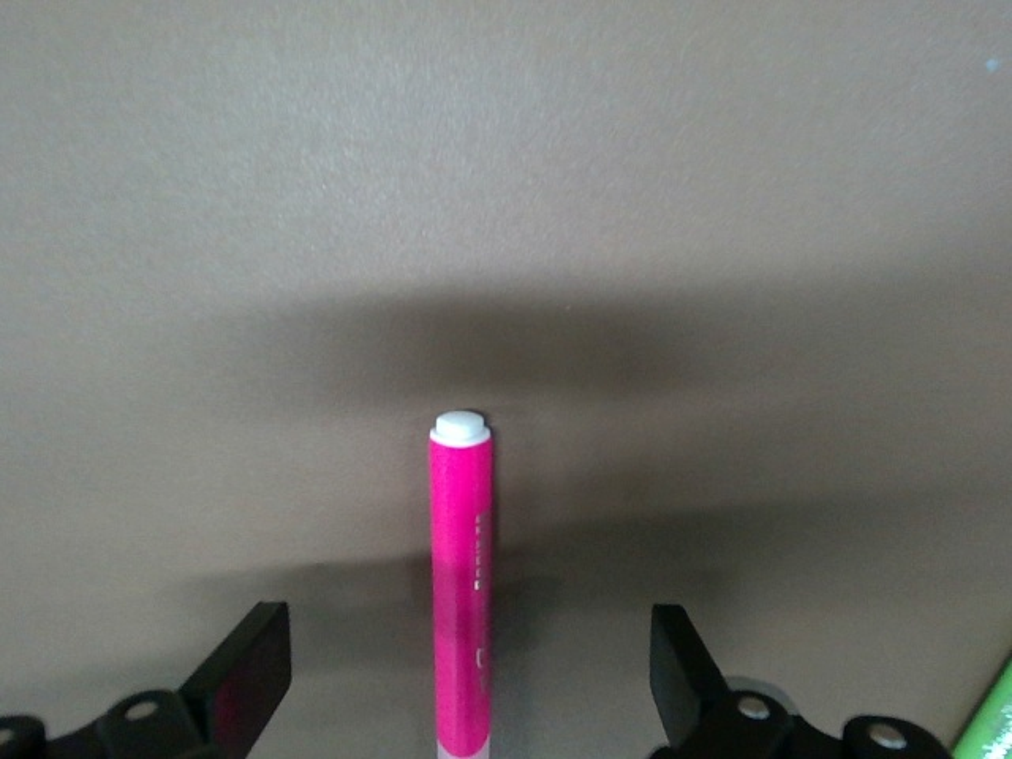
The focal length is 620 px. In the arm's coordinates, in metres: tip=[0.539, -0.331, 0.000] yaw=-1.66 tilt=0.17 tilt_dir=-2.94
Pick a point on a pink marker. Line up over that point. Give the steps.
Pink marker: at (459, 584)
Spot straight below the gripper: (472, 618)
Offset right in the image ≈ -0.002 m
Offset up in the image ≈ 0.014 m
Image right, in the arm's axes = (cos(yaw), sin(yaw)) = (cos(-1.66), sin(-1.66)) = (-0.089, -0.996)
Image up, in the arm's axes = (-sin(yaw), cos(yaw)) = (0.996, -0.089)
Move = offset right × image right + offset up × image up = -0.002 × (-0.089, -0.996) + 0.014 × (0.996, -0.089) = (0.014, 0.001) m
New position = tip + move = (0.539, -0.331) + (0.014, 0.001) = (0.553, -0.330) m
Distance to move = √(0.014² + 0.001²) = 0.014 m
Already lined up (within 0.02 m)? 0.014 < 0.02, so yes
